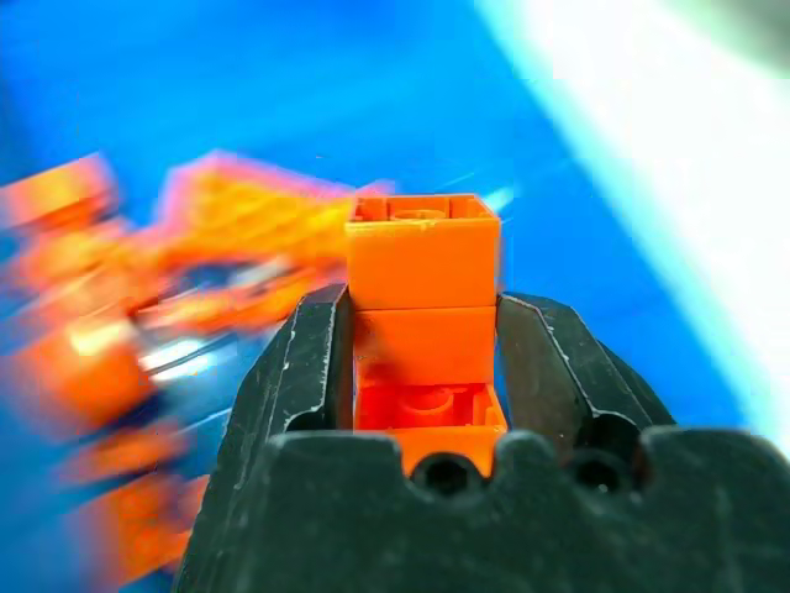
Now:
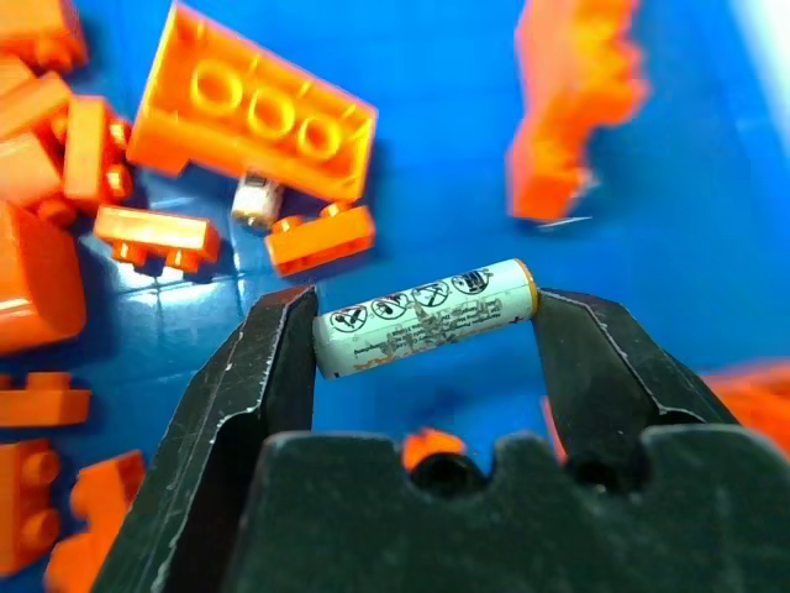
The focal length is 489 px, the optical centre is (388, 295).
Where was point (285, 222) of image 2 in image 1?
moved
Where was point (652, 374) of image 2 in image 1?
on the gripper
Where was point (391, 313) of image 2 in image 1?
moved
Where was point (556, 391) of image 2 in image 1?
on the gripper
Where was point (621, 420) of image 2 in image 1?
on the gripper
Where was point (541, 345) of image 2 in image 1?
on the gripper
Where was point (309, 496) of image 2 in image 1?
on the gripper
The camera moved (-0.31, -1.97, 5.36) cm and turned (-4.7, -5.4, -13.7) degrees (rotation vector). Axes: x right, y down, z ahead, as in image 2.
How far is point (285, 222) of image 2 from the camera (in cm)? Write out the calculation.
Same point in image 1: it moved, so can't triangulate
Depth by eye ≈ 14.0 cm
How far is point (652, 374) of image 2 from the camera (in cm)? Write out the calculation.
Same point in image 1: it moves with the camera, so can't triangulate
Depth by eye ≈ 6.8 cm
